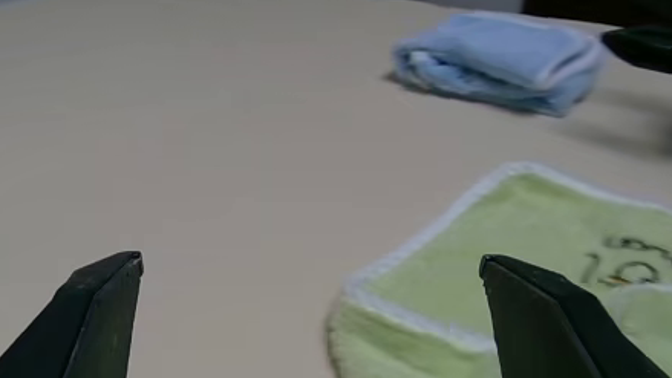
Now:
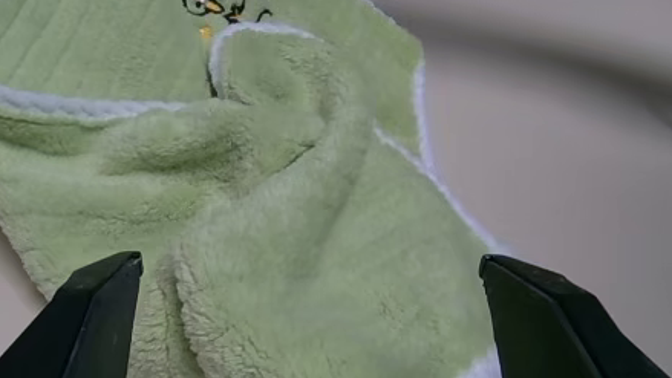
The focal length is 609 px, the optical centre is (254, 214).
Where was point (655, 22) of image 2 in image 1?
out of view
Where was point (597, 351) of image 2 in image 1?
on the gripper
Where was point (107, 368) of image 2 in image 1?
on the gripper
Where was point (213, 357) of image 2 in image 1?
out of view
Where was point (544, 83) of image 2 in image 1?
out of view
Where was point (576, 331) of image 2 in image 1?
on the gripper
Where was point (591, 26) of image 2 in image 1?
out of view
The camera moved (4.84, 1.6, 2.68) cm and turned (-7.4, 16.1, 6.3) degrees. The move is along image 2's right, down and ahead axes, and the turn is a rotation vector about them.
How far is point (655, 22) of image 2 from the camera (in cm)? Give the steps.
In image 1: out of view, so can't triangulate
Depth by eye: about 46.5 cm
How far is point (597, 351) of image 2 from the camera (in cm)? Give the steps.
In image 1: it moves with the camera, so can't triangulate
Depth by eye: about 8.7 cm
